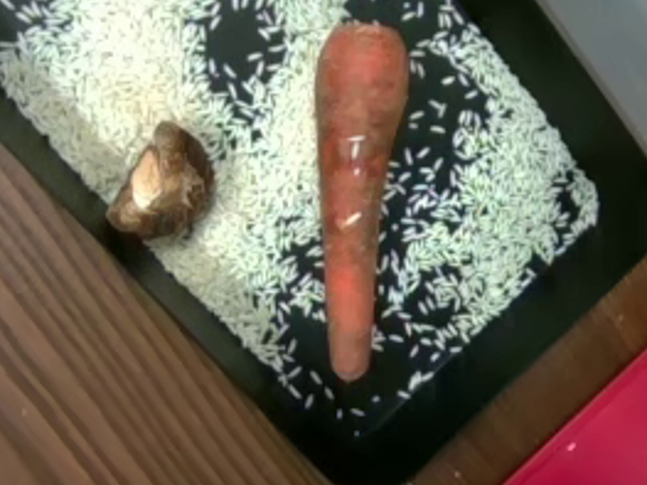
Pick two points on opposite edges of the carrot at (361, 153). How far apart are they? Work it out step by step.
Actual span ≈ 14.0 cm
Edge pixels: (361, 25), (361, 372)
Span in pixels = 372 − 25 = 347 px
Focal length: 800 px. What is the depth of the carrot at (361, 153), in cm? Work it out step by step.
Depth = focal length × actual span / span in pixels = 800 × 14.0 / 347 = 32.3 cm
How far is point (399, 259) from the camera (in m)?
0.351
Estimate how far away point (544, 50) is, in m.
0.335
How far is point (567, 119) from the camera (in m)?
0.354
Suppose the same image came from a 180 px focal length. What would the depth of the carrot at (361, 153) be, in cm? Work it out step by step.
Depth = focal length × actual span / span in pixels = 180 × 14.0 / 347 = 7.3 cm
